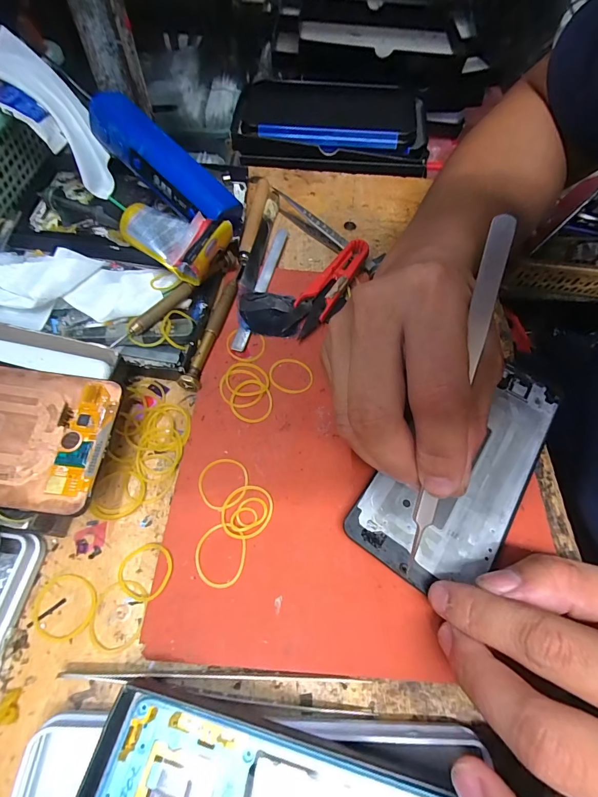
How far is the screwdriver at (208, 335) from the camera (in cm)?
24.5
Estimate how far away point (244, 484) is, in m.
0.196
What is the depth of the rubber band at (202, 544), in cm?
18.0
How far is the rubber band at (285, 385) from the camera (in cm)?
23.5
